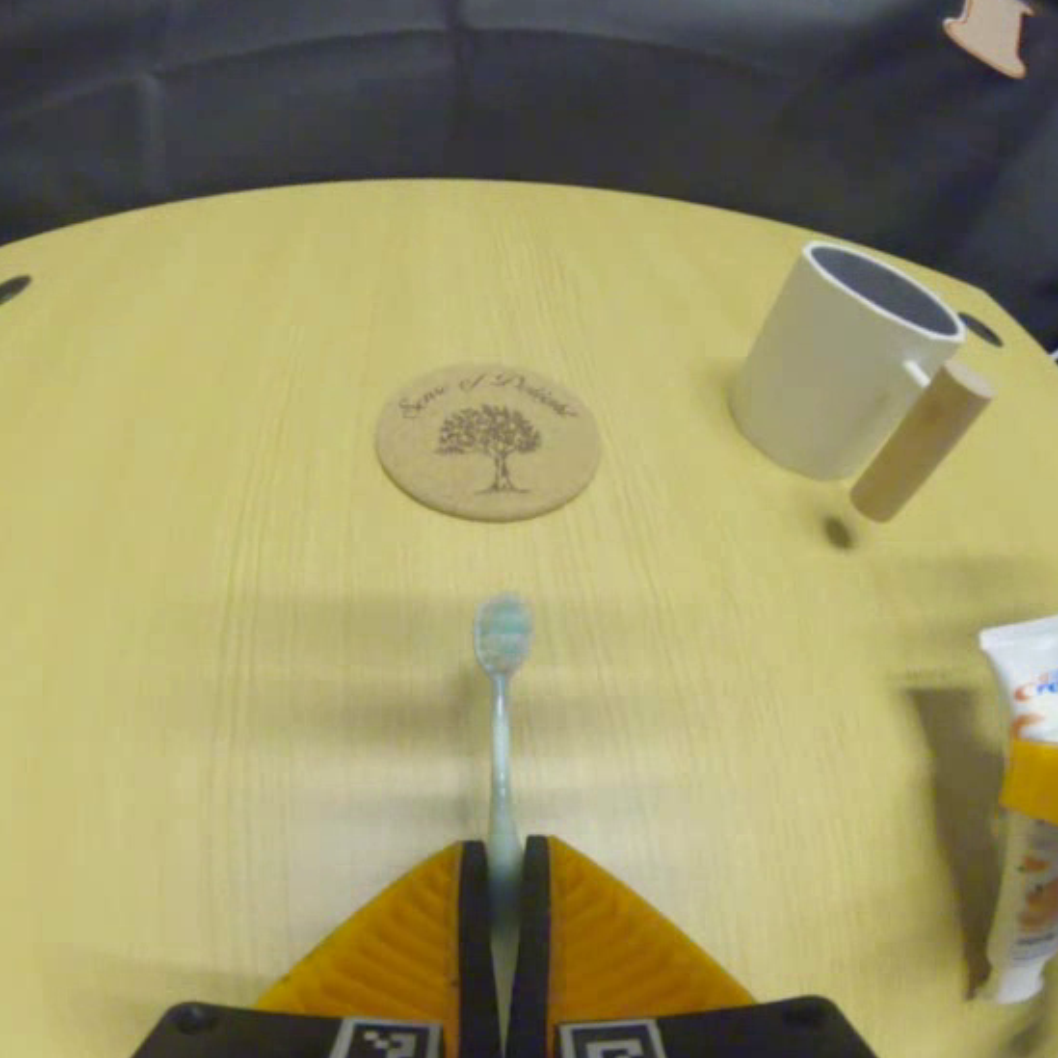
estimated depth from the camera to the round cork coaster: 24.9cm
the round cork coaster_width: 9.3cm
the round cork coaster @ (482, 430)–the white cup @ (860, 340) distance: 16.2cm
